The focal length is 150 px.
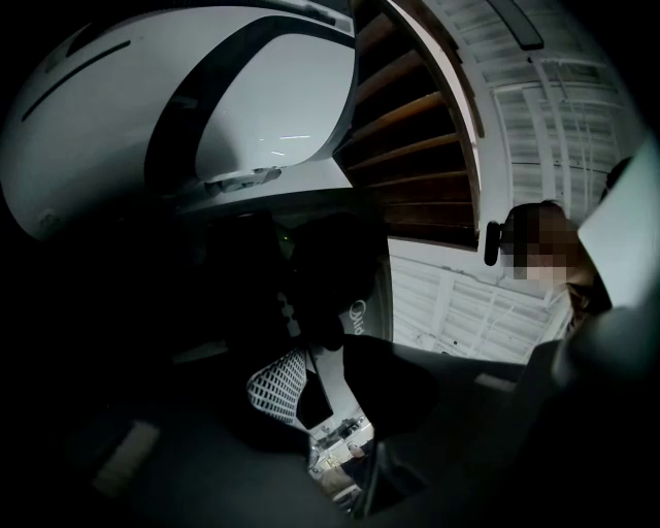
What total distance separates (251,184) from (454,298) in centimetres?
254.7

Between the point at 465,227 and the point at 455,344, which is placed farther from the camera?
the point at 455,344

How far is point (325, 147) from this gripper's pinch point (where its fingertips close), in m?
0.44

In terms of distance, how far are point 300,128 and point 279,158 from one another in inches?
4.07

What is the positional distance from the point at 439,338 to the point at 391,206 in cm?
206.9

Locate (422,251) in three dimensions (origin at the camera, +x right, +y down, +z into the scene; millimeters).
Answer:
(1097, -131, 1643)

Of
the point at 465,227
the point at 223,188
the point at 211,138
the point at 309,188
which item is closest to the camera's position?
the point at 211,138

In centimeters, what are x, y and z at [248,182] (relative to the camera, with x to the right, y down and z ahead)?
(-54.5, -55.2, 93.3)

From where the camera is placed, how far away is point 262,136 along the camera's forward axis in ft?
0.78

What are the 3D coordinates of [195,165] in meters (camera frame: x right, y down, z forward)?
(-0.246, -0.181, 0.210)

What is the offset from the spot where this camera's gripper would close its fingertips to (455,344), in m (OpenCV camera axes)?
(1.893, 1.179, 1.668)

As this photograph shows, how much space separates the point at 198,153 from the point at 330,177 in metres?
1.67

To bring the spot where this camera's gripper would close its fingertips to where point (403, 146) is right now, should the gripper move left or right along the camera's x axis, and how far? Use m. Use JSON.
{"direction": "right", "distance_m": 0.586}

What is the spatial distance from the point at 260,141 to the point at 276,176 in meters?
0.95

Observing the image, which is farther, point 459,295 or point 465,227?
point 459,295

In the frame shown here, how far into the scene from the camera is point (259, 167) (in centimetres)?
36.3

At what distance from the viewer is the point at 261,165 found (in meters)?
0.35

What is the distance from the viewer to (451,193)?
41.62 inches

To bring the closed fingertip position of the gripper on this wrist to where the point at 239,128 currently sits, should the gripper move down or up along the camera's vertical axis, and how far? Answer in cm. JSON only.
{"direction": "up", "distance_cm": 28.6}

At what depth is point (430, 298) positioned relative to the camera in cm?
200.2

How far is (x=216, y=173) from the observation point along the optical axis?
0.28 m

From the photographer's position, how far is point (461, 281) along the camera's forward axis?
1557mm

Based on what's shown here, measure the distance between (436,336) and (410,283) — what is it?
0.89m

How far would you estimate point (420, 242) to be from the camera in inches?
64.86

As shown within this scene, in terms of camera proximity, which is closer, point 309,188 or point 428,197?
point 428,197

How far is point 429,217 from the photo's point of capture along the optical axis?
1.44 metres

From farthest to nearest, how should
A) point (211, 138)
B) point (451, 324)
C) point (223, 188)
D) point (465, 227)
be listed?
point (451, 324) > point (465, 227) > point (223, 188) > point (211, 138)
